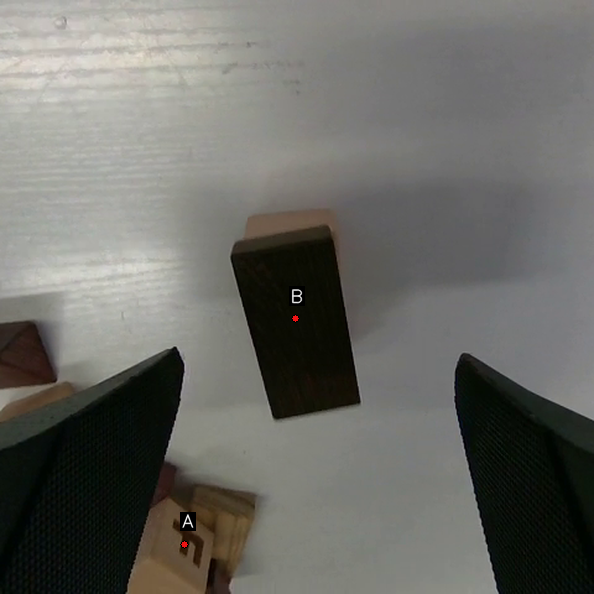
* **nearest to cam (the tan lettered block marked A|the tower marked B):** the tower
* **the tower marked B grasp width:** 2.9 cm
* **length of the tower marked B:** 6.9 cm
